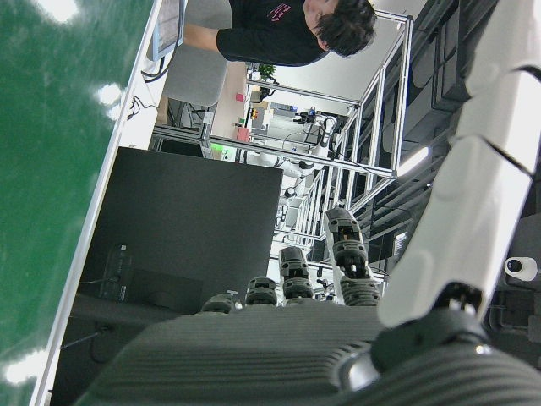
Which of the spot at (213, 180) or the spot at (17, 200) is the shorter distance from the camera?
spot at (17, 200)
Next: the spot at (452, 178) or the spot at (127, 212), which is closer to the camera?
spot at (452, 178)
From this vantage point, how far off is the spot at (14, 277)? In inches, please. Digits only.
7.2
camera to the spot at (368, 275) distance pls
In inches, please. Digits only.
8.1
